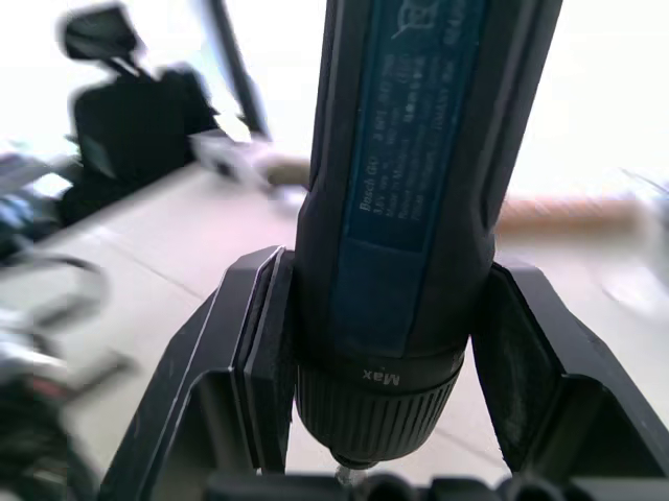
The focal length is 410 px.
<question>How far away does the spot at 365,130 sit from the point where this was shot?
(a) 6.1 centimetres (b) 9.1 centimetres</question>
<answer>a</answer>
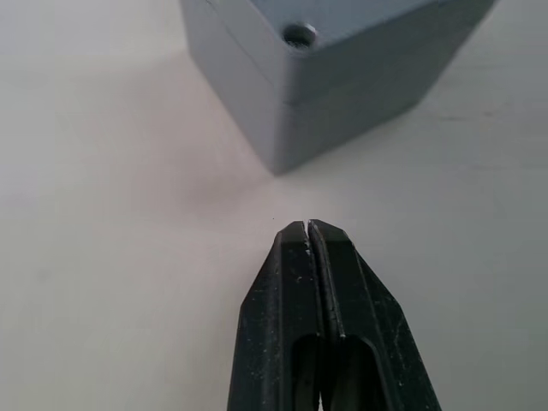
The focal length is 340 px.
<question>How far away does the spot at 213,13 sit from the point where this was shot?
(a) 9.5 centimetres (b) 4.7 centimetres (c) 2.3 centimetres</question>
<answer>a</answer>
